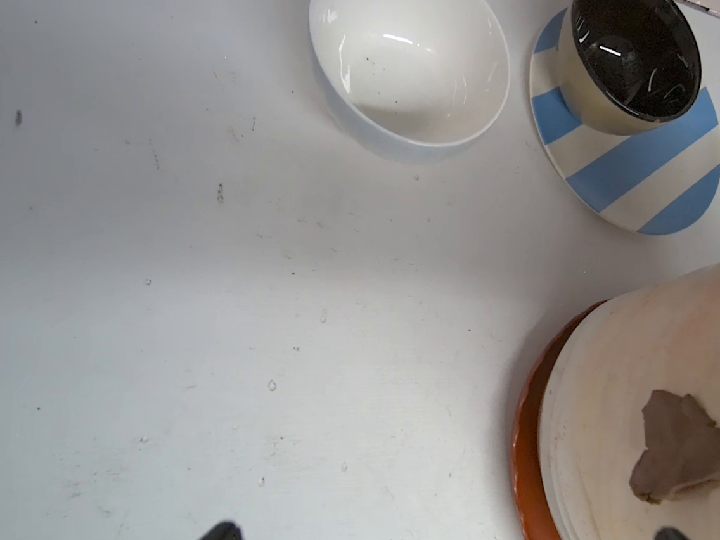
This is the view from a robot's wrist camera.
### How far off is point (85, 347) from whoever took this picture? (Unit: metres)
approx. 0.249m

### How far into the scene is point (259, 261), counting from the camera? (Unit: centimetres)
approx. 27.1cm

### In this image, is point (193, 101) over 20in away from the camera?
no

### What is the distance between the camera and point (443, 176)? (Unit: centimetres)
approx. 30.2cm

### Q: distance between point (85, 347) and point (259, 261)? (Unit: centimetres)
approx. 9.2cm

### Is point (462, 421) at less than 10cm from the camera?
no

